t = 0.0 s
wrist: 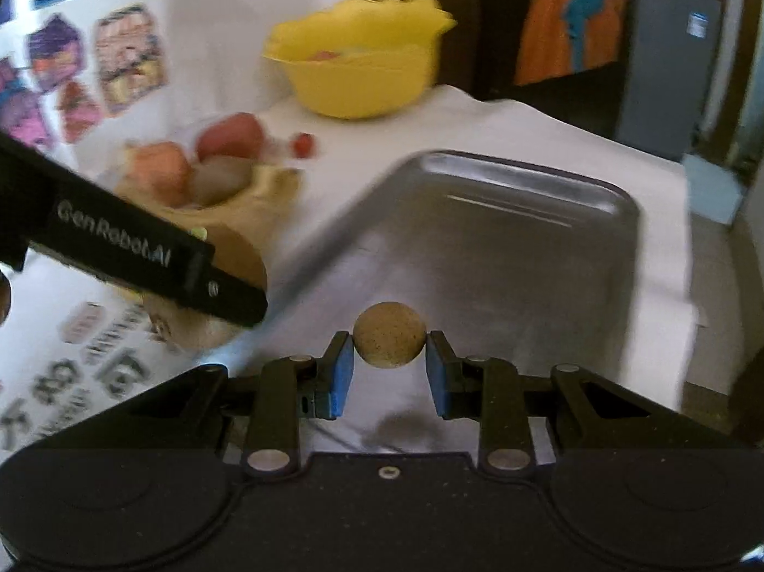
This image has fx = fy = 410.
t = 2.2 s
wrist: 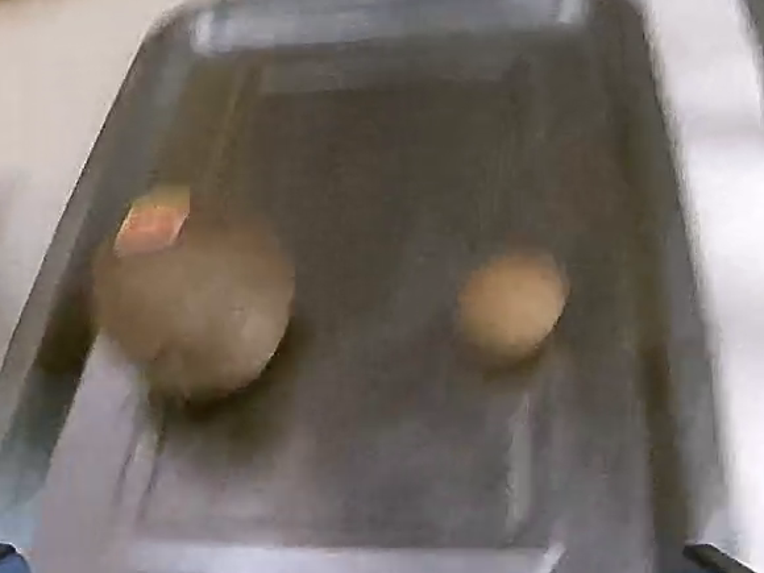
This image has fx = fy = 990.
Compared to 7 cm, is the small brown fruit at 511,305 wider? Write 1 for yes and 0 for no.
0
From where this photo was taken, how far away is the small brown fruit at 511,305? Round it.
26 cm
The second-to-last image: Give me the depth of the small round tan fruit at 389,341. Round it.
14 cm
